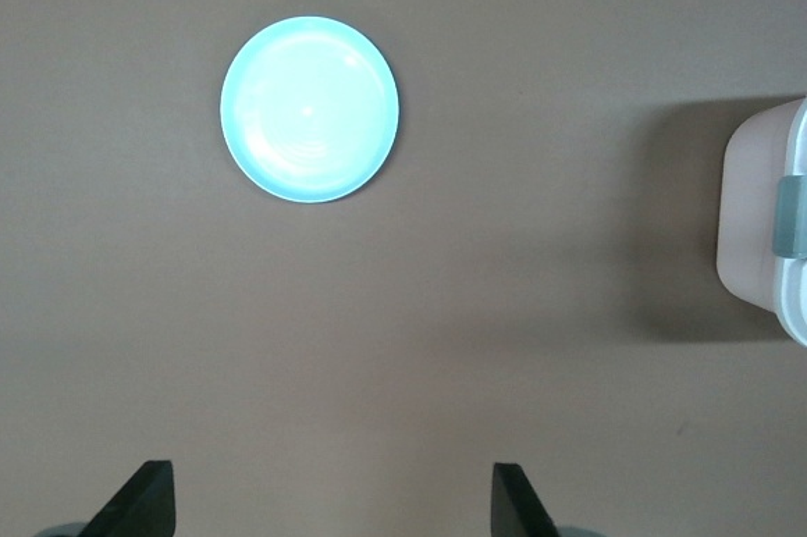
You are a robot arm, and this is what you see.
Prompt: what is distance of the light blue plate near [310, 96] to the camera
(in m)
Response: 0.565

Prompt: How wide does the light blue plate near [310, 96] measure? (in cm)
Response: 18.4

